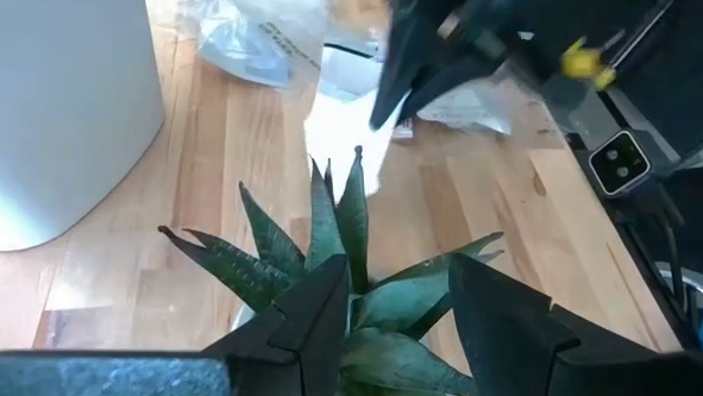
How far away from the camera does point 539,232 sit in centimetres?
30.0

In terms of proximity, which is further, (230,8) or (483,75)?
(230,8)

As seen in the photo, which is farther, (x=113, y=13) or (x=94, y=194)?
(x=94, y=194)

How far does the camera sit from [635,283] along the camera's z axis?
0.29 metres

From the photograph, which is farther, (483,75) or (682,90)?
(682,90)

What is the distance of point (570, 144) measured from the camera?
370 millimetres

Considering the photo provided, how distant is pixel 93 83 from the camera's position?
19.9cm

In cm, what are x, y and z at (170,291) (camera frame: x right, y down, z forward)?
(-10.3, 5.3, 22.0)

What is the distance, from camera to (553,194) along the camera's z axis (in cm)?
32.8

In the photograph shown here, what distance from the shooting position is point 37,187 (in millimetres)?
192

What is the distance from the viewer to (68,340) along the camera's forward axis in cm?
19.6

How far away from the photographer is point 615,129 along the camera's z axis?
5.755 ft

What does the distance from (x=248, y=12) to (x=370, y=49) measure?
0.12m

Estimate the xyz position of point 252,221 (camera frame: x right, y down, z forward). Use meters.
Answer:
(-0.037, 0.009, 0.146)

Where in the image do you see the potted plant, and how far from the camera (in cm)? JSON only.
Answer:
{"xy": [325, 234], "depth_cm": 14.2}

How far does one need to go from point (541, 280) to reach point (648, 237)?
4.42 inches

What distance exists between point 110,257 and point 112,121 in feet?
0.26

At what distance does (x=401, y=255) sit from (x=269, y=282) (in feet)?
0.47
